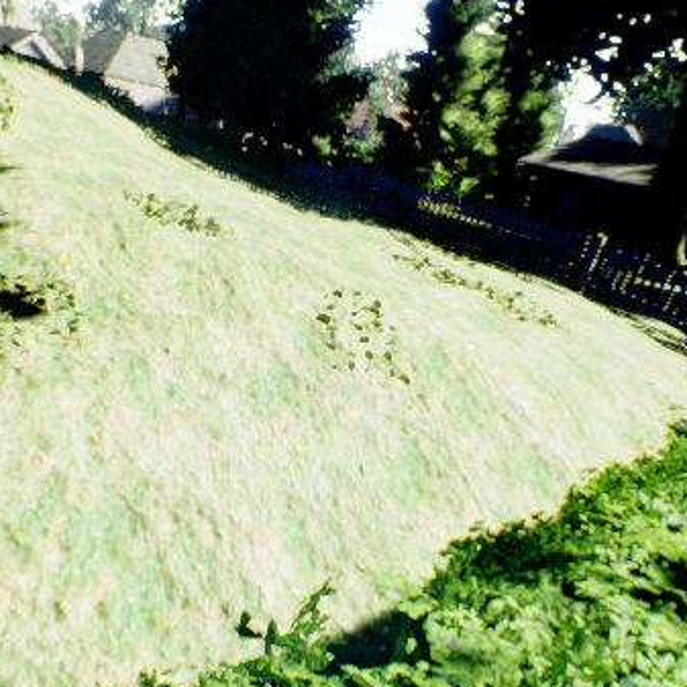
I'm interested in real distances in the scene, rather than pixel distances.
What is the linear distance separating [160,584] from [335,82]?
132ft

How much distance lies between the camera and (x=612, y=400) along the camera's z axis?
9241 mm

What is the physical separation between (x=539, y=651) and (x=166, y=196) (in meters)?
7.77

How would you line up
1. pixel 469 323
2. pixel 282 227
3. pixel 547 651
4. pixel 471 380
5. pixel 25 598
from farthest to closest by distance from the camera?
pixel 282 227, pixel 469 323, pixel 471 380, pixel 25 598, pixel 547 651

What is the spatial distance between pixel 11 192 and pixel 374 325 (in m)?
4.39

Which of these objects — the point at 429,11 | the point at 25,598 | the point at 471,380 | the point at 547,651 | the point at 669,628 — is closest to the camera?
the point at 547,651

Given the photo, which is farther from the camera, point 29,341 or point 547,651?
point 29,341

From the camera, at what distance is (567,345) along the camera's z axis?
32.7 feet

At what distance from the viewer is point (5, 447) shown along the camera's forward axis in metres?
4.48

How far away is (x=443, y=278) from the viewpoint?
34.6 feet

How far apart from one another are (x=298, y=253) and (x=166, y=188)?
8.00 ft

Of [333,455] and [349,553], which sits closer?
[349,553]

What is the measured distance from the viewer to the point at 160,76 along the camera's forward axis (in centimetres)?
6440

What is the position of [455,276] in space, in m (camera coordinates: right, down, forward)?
(1.83, -1.17, 11.23)

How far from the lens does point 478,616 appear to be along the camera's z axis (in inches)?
113

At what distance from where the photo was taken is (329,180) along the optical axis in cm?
2422

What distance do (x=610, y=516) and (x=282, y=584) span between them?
2.34 metres

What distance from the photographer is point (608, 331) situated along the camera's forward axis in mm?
12179

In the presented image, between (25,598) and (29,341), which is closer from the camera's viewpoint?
(25,598)

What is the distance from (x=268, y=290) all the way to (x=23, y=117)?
5646 mm

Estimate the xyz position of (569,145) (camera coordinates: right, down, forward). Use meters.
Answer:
(13.35, -11.99, 40.32)

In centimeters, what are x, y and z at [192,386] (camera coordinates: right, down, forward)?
(-136, 37, 570)

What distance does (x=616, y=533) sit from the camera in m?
3.69
